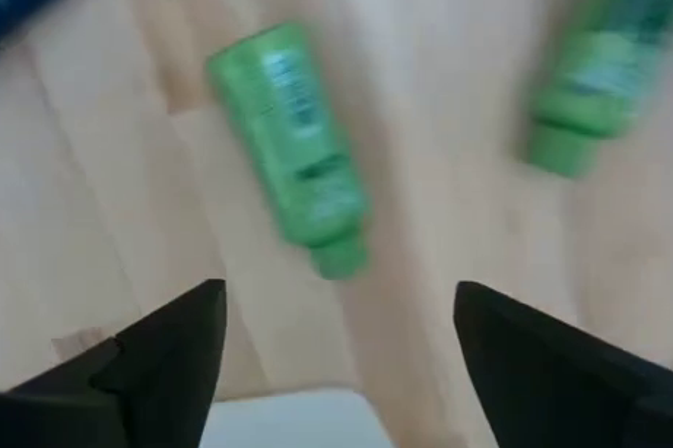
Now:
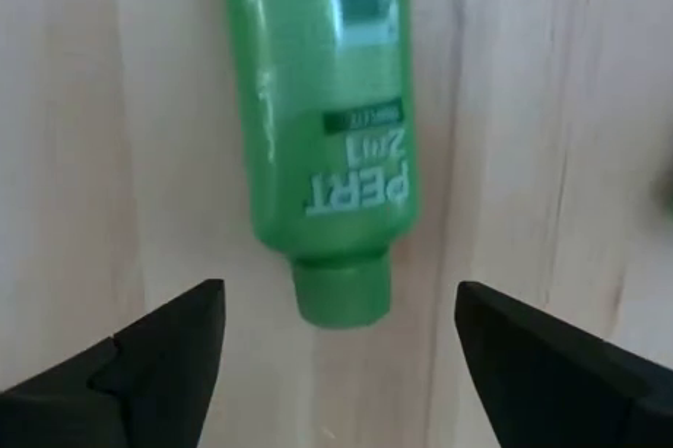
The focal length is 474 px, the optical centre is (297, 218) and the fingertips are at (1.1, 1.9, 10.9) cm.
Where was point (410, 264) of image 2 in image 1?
[375, 227]
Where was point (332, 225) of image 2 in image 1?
[322, 224]
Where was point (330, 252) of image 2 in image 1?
[326, 238]
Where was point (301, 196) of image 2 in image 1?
[300, 213]
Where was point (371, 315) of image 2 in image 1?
[360, 266]
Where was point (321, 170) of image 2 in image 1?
[305, 198]
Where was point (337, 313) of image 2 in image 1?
[339, 270]
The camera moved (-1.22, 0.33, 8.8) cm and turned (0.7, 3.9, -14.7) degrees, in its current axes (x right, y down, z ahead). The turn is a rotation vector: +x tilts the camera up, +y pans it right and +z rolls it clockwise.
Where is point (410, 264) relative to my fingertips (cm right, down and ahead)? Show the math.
In image 1: (375, 227)
Lens distortion: small
With the camera's turn undone = (375, 227) rotated by (-0.7, -3.9, 14.7) degrees = (337, 248)
Shift in x = 337 - 410 = -73 px
Pixels from centre = 337 - 297 = 40 px
Depth = (focal length × move right - pixels from centre × move ahead) / shift = (474 × (-1.22) - 40 × 8.8) / (-73) = (-578.28 - 352) / (-73) = -930.28 / (-73) = 12.7 cm
Right of the camera = (x - centre x) × depth / focal length = (410 - 297) × 12.7 / 474 = 3.0 cm
Down from the camera = (y - centre y) × depth / focal length = (264 - 218) × 12.7 / 474 = 1.2 cm
From the fingertips = (right, down, depth) - fingertips = (3.0, 1.2, 12.7) - (1.1, 1.9, 10.9) = (1.9, -0.7, 1.8) cm
Would the fingertips close on that exact spot? no
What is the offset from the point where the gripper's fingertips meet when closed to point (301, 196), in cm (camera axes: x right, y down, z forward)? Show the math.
In image 1: (300, 213)
Lens distortion: small
With the camera's turn undone = (300, 213) rotated by (-0.7, -3.9, 14.7) degrees = (268, 216)
Shift in x = 268 - 301 = -33 px
Pixels from centre = 268 - 297 = -29 px
Depth = (focal length × move right - pixels from centre × move ahead) / shift = (474 × (-1.22) - (-29) × 8.8) / (-33) = (-578.28 - (-255.2)) / (-33) = -323.08 / (-33) = 9.8 cm
Right of the camera = (x - centre x) × depth / focal length = (301 - 297) × 9.8 / 474 = 0.1 cm
Down from the camera = (y - centre y) × depth / focal length = (196 - 218) × 9.8 / 474 = -0.5 cm
From the fingertips = (right, down, depth) - fingertips = (0.1, -0.5, 9.8) - (1.1, 1.9, 10.9) = (-1.0, -2.4, -1.1) cm
Would the fingertips close on that exact spot? no
